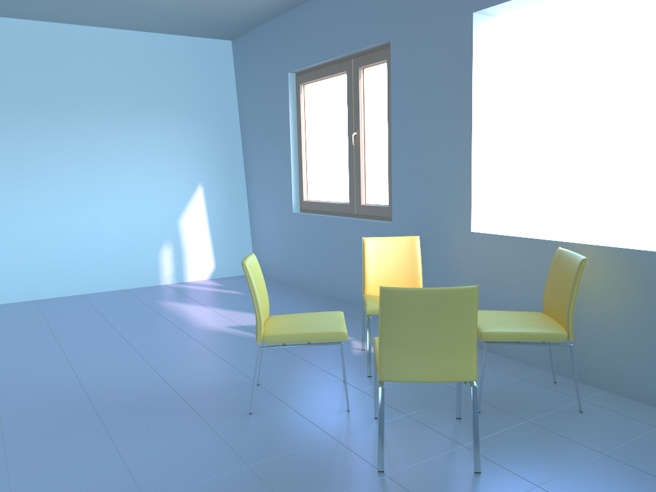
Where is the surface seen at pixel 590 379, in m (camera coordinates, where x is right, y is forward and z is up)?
(1.31, 2.84, -0.67)

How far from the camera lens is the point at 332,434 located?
2405 millimetres

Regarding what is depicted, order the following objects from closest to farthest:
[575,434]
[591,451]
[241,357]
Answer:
[591,451], [575,434], [241,357]

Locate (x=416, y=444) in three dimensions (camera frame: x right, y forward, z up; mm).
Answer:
(356, 2297, -802)

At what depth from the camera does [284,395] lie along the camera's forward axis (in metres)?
2.83

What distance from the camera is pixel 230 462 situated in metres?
2.19

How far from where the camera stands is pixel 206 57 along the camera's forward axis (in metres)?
5.96

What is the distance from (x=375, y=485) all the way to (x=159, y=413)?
3.79 ft

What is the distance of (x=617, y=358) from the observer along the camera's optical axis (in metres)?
2.71

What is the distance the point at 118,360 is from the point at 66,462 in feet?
4.02

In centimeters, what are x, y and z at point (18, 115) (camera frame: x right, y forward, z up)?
(-273, 503, 115)

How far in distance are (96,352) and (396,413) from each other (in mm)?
2035

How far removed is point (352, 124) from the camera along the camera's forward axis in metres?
4.46

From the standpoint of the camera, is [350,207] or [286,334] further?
[350,207]

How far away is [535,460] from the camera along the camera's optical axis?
2150 millimetres

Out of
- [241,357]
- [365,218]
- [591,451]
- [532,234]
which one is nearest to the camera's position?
[591,451]

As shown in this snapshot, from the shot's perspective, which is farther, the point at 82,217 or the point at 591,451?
the point at 82,217

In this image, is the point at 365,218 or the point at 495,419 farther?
the point at 365,218

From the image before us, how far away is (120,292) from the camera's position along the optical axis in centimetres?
538

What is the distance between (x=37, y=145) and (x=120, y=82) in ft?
3.24

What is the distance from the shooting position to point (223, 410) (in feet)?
8.74

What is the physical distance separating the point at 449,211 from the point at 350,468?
6.27ft

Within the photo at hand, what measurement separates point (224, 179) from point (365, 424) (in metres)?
4.04
